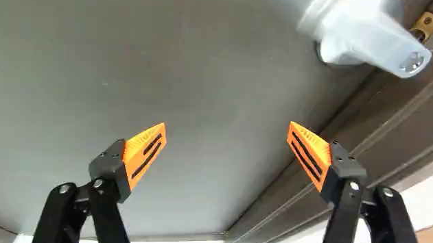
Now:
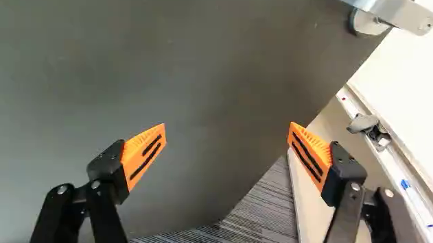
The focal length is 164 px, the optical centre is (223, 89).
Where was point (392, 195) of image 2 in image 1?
on the gripper
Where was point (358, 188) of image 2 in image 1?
on the gripper
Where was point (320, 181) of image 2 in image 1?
on the gripper
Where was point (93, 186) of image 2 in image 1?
on the gripper
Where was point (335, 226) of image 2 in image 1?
on the gripper
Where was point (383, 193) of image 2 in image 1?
on the gripper
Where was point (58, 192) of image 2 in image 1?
on the gripper
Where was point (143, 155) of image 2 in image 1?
on the gripper
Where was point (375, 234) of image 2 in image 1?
on the gripper
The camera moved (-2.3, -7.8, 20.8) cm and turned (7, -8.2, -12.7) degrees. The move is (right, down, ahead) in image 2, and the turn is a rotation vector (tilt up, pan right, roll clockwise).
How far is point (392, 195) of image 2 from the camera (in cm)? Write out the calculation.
Match in image 1: it moves with the camera, so can't triangulate
Estimated depth ≈ 9.6 cm
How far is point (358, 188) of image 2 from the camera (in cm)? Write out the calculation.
Match in image 1: it moves with the camera, so can't triangulate
Estimated depth ≈ 10.2 cm
